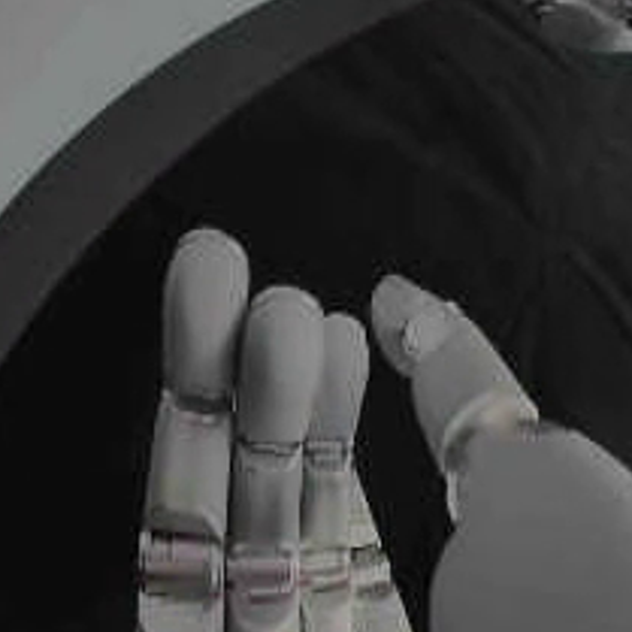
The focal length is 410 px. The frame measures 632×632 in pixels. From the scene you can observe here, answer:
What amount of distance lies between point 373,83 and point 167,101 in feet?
2.502

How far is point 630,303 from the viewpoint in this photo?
88.2cm

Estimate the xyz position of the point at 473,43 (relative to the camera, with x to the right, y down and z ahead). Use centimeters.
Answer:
(38.4, -63.2, 103.9)

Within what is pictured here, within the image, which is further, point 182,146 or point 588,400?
point 588,400

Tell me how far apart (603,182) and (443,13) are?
0.600 meters

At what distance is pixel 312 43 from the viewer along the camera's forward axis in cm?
28.7

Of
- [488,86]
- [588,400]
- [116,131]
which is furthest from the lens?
[488,86]

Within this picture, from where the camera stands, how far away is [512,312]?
2.539 feet

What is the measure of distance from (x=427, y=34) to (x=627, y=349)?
0.826m

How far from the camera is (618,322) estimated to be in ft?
2.783

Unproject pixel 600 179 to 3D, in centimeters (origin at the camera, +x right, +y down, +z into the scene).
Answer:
(79.0, -37.8, 101.5)

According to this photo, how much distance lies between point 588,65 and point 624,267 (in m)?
0.718

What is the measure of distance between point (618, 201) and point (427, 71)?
64.2cm

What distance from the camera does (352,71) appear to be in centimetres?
87.0

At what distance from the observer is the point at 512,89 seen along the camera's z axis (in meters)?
1.022

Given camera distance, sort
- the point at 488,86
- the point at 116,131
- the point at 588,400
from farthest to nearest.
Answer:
the point at 488,86 → the point at 588,400 → the point at 116,131

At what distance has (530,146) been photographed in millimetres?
963

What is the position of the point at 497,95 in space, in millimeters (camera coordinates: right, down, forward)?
(437, -495, 993)

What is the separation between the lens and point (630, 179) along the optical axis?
1.071 metres

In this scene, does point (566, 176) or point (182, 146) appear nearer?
point (182, 146)

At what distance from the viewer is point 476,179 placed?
2.852ft

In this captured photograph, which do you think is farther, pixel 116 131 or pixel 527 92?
pixel 527 92

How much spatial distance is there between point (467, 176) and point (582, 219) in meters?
0.358
